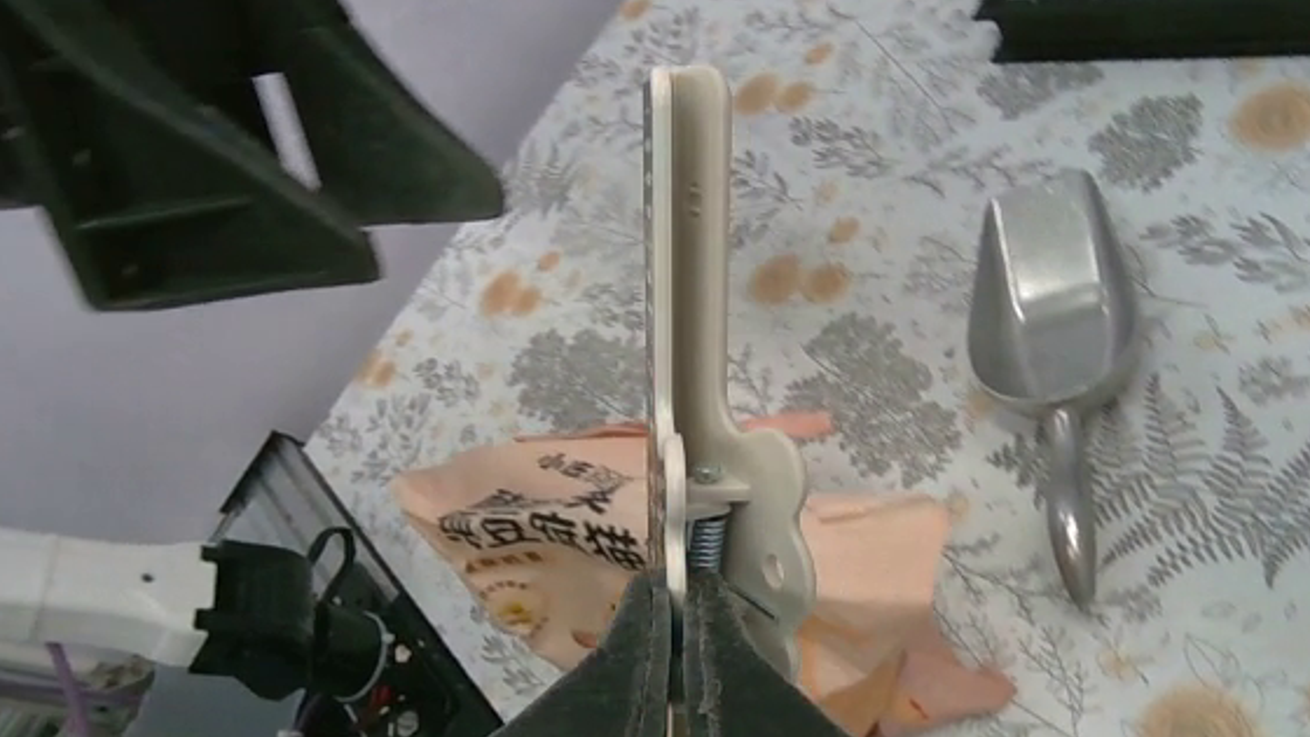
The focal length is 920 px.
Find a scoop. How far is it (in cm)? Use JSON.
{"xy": [1056, 331], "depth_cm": 47.9}
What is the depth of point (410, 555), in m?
0.711
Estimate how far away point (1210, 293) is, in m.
0.444
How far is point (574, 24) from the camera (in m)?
0.893
